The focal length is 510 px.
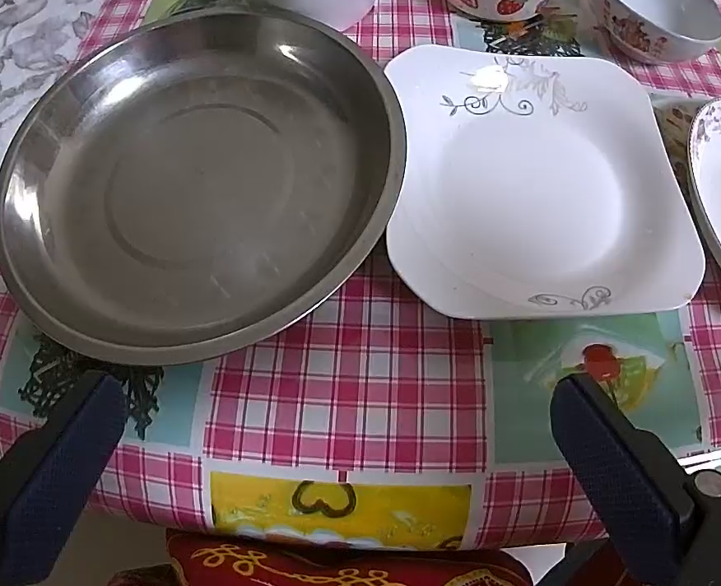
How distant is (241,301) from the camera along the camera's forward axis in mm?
237

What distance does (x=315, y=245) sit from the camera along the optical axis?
0.248 meters

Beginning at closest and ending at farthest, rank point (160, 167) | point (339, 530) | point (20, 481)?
point (20, 481), point (339, 530), point (160, 167)

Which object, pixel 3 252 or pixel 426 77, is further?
pixel 426 77

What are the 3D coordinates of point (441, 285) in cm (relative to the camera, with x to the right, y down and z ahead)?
(3.5, -0.3, 21.4)

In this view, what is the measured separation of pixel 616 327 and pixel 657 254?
43 mm

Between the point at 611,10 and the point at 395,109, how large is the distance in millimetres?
179

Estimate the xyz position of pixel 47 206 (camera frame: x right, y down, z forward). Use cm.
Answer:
(-18.3, -4.6, 25.2)

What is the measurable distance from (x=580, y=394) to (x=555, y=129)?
0.731ft

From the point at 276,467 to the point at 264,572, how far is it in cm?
5.2

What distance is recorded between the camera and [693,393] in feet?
0.705

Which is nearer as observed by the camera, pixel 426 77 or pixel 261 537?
pixel 261 537

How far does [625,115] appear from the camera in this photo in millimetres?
259

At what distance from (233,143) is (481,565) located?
0.266 metres

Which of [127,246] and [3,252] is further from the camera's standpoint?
[127,246]

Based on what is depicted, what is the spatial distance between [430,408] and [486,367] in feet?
0.107

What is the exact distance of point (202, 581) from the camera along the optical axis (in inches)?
7.60

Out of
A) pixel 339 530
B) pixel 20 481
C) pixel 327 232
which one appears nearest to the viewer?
pixel 20 481

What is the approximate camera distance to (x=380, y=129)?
24.8 cm

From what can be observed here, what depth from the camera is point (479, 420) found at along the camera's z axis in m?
0.213

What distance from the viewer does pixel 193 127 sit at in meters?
0.282

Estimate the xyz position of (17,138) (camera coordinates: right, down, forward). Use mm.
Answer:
(-207, -88, 243)

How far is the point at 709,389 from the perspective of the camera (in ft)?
0.707
